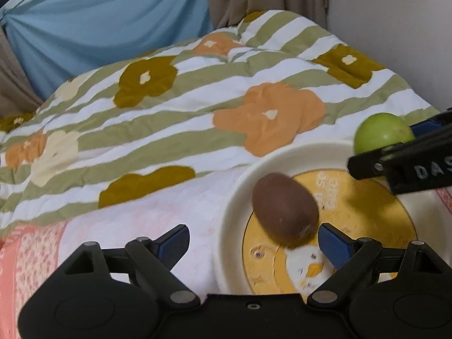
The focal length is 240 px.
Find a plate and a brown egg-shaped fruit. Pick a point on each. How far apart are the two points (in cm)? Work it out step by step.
Plate: at (232, 207), depth: about 19.8 cm
Brown egg-shaped fruit: at (284, 209), depth: about 18.4 cm
Offset across the image: about 4.1 cm
Depth offset = 19.8 - 18.4 = 1.4 cm
Distance = sqrt(offset across the image^2 + depth offset^2) = sqrt(4.1^2 + 1.4^2) = 4.3 cm
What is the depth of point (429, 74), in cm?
65.0
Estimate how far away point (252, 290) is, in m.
0.174
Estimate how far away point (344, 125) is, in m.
0.535
